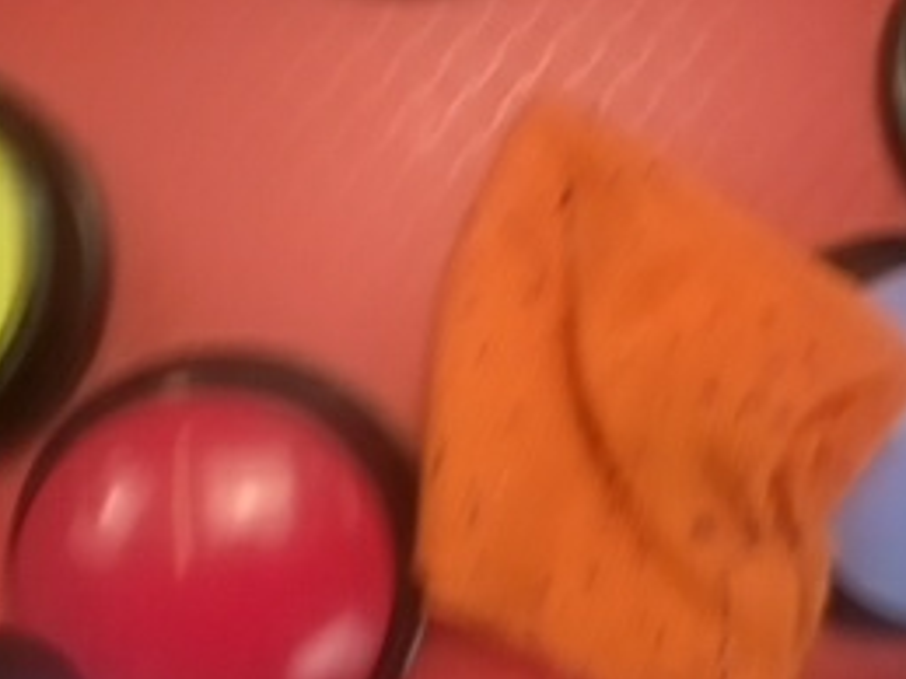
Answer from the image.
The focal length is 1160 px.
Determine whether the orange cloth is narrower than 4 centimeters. No.
